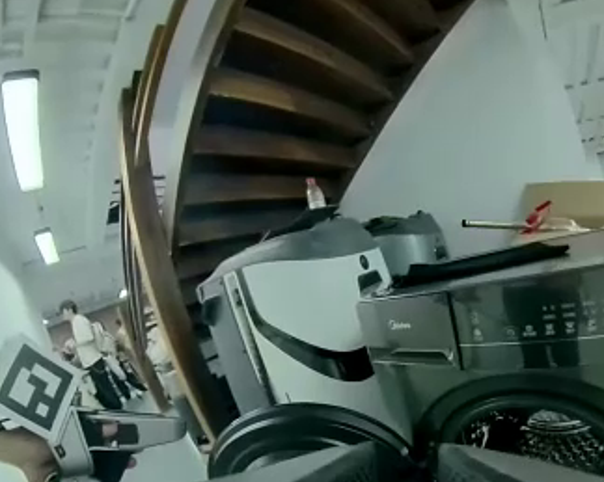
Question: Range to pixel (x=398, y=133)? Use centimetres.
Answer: 195.6 centimetres

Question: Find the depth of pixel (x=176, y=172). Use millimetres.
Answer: 1486 millimetres

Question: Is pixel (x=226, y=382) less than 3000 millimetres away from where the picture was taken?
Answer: yes

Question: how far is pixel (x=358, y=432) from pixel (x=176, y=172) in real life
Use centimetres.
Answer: 145.0 centimetres

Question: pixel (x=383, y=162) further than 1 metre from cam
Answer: yes

